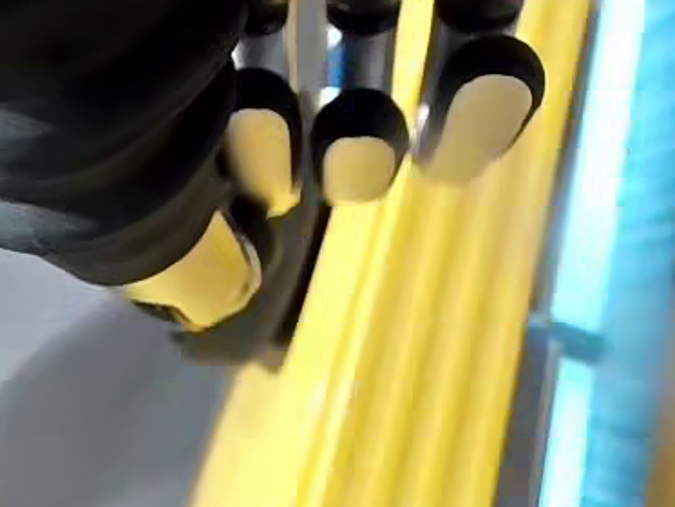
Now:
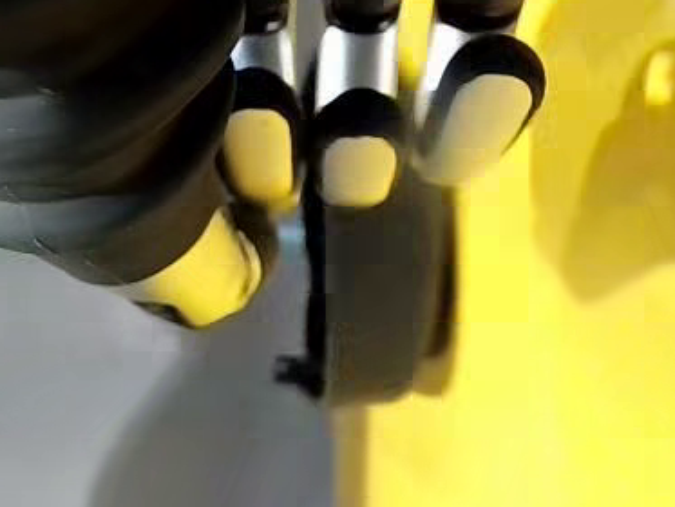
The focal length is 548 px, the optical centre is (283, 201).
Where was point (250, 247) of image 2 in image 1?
on the gripper
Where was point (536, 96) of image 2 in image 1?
on the gripper
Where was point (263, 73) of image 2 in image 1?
on the gripper
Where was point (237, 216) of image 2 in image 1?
on the gripper
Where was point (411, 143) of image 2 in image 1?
on the gripper
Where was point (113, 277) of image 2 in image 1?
on the gripper
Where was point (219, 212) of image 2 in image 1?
on the gripper
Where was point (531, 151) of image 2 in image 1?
[418, 205]
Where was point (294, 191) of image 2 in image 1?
on the gripper
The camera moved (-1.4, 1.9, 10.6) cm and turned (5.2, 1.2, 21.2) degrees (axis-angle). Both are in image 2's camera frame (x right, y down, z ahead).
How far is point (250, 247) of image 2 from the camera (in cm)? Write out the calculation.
Match in image 1: it moves with the camera, so can't triangulate
Estimated depth ≈ 10.5 cm
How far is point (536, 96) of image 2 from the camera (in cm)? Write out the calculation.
Match in image 1: it moves with the camera, so can't triangulate
Estimated depth ≈ 9.6 cm
